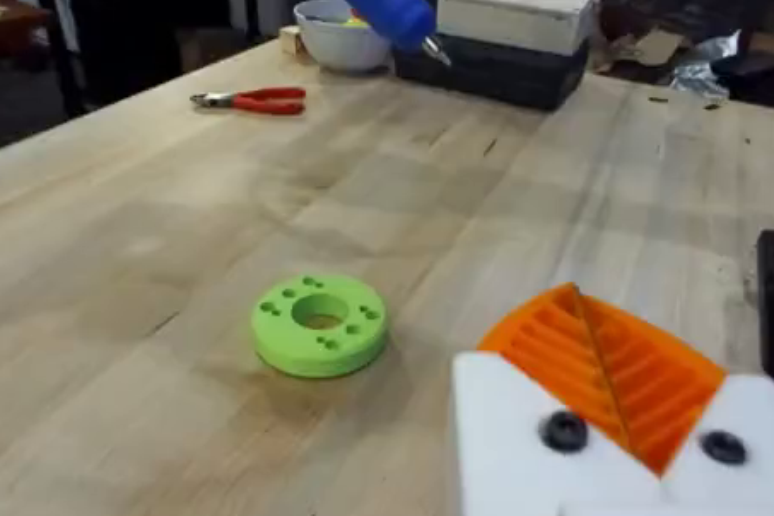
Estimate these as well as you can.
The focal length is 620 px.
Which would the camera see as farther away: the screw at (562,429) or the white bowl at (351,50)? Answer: The white bowl.
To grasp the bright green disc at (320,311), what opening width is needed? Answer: 8.5 cm.
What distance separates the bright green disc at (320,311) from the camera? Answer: 42.9 cm.
